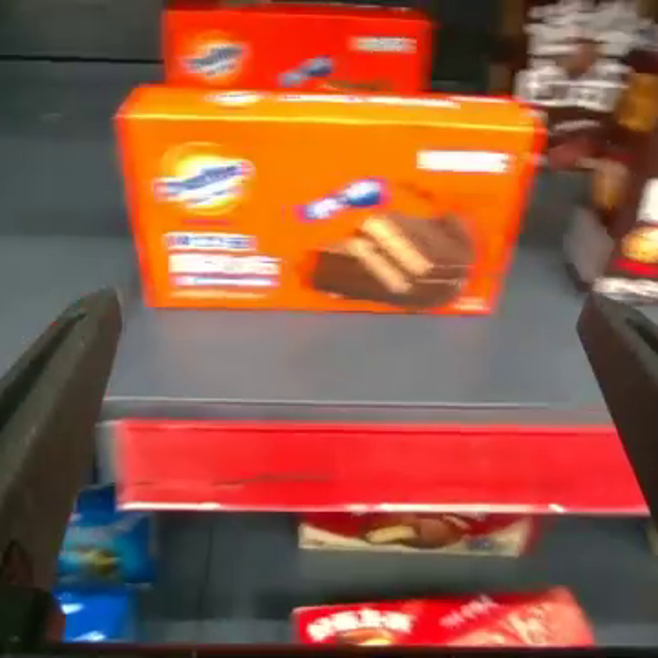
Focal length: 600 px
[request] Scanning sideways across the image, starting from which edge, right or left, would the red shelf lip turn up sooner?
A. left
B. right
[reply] A
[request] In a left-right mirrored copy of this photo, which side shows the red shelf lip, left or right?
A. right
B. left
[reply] A
